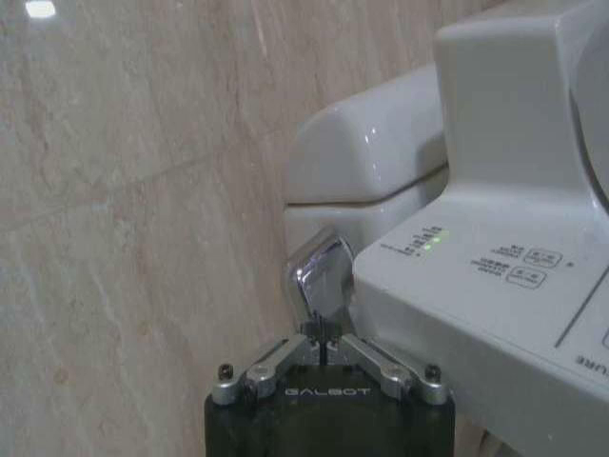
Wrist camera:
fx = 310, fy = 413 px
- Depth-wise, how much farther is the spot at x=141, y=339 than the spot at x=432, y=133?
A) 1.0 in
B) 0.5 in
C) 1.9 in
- C)
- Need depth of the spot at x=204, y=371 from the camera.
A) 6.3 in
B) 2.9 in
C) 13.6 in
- C)
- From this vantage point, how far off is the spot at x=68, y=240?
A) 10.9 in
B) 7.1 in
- A)
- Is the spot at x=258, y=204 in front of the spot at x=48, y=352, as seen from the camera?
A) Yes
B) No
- B)
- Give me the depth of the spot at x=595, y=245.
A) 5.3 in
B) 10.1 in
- A)
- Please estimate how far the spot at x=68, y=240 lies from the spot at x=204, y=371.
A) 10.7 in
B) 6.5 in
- B)
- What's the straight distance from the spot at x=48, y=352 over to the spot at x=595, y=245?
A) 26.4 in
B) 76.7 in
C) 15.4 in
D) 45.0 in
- C)
